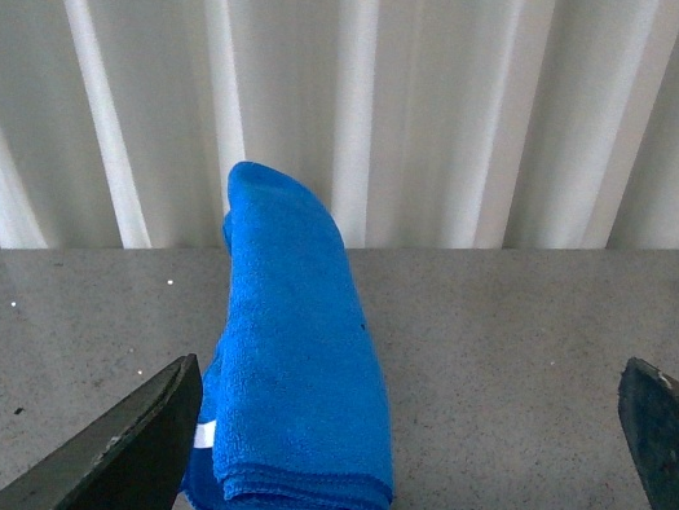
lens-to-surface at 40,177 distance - 66 centimeters
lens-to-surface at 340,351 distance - 35 centimeters
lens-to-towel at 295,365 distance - 32 centimeters
